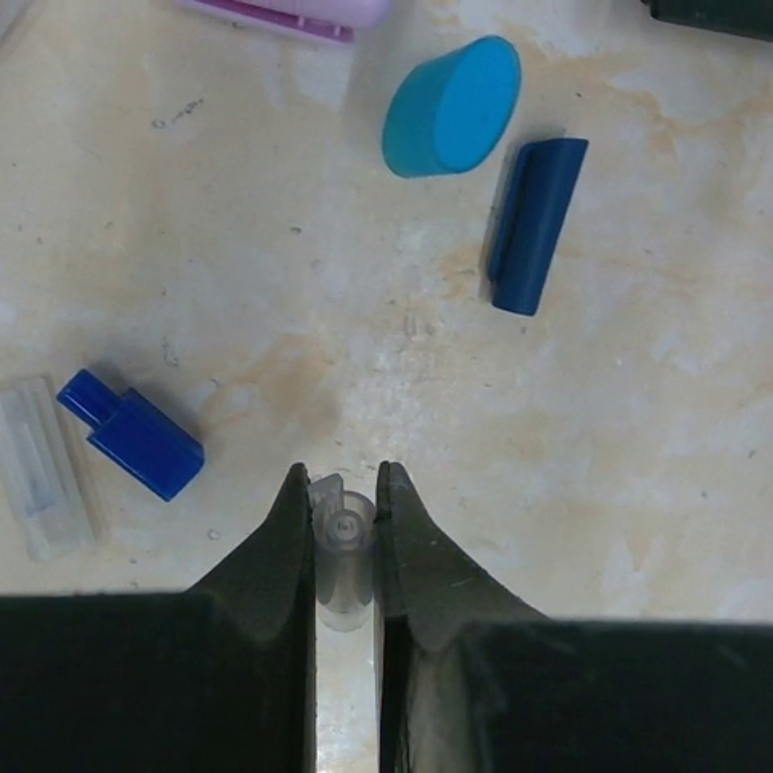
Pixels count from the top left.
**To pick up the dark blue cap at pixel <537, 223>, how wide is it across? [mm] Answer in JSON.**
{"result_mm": 15}

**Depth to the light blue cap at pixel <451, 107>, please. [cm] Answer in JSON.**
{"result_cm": 12.8}

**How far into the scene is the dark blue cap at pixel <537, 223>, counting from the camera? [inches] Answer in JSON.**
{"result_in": 6.3}

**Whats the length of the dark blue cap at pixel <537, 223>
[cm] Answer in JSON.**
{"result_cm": 3.9}

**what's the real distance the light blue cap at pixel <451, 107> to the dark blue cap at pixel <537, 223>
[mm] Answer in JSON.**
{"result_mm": 42}

